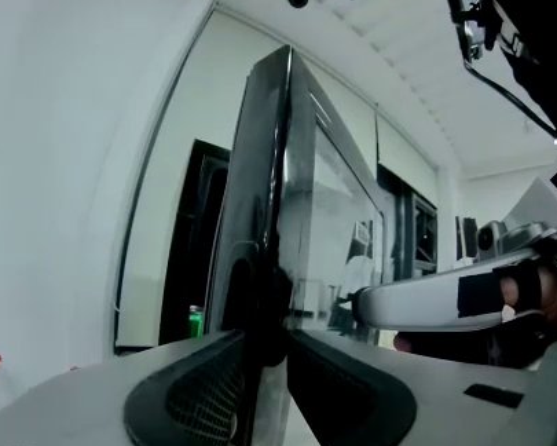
### Is the spot at pixel (418,164) farther from the camera than the spot at pixel (248,43), or is it the other way around?
A: the spot at pixel (418,164)
B: the spot at pixel (248,43)
A: the spot at pixel (418,164)

### What's the camera's distance to the spot at pixel (132,219)?
A: 728 millimeters
B: 333 millimeters
C: 152 millimeters
D: 1594 millimeters
A: 728 millimeters

### Is it the spot at pixel (422,158) or the spot at pixel (329,41) that's closer to the camera?
A: the spot at pixel (422,158)
B: the spot at pixel (329,41)
B: the spot at pixel (329,41)

### what is distance of the spot at pixel (96,142) to the camera
A: 547 millimeters
B: 314 millimeters
C: 1662 millimeters
D: 953 millimeters
A: 547 millimeters

### Give me the direct distance from the spot at pixel (132,219) to the spot at pixel (329,41).
A: 1927 millimeters
B: 3123 millimeters
C: 5059 millimeters
A: 1927 millimeters

